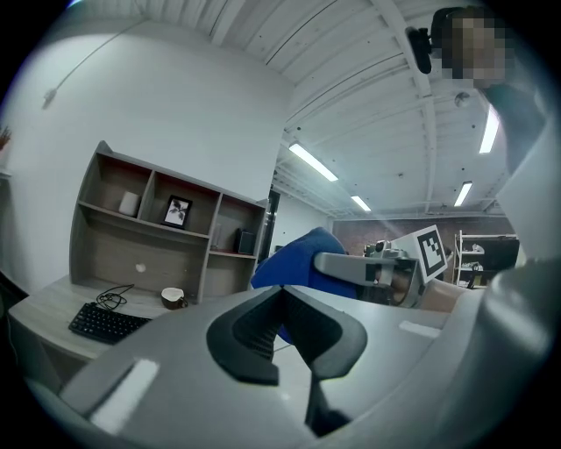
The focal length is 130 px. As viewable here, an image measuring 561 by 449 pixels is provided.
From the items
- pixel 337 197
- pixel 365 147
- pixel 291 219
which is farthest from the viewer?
pixel 291 219

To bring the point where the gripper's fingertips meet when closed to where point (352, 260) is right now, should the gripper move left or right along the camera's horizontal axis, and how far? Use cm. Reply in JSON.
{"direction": "right", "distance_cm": 7.7}

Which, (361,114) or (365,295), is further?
(361,114)

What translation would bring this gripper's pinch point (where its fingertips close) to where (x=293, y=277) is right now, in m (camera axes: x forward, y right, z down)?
(0.045, 0.008, 0.014)

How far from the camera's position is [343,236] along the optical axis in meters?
5.370

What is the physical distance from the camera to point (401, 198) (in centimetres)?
309.9

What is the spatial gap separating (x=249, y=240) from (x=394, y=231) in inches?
210.81

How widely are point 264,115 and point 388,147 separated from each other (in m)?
2.286

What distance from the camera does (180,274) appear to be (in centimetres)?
55.8

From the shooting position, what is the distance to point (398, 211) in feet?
12.519

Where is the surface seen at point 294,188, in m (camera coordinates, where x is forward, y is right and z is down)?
(4.184, 0.461, -1.134)

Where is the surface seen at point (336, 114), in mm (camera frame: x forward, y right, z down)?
(1527, 826, -1596)

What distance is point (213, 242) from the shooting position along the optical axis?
24.95 inches

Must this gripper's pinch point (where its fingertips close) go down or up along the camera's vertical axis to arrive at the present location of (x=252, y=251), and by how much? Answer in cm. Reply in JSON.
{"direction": "down", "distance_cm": 10.6}

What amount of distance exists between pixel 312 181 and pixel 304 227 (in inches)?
79.98

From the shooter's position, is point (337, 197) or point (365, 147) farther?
point (337, 197)

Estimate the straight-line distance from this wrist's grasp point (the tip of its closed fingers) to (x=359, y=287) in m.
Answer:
0.119

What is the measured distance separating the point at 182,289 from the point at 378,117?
2785 millimetres

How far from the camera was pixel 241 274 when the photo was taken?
772 millimetres

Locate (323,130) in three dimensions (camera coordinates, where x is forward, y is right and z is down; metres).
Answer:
(1.882, 0.720, -1.551)

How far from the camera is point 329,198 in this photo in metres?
4.340

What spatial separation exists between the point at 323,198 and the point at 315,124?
2.762m

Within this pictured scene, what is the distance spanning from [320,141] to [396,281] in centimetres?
260.7

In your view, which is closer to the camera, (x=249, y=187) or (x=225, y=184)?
(x=225, y=184)

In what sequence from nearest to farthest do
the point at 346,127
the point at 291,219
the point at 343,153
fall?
the point at 346,127
the point at 343,153
the point at 291,219

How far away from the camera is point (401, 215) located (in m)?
3.724

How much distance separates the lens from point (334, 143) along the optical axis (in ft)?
6.857
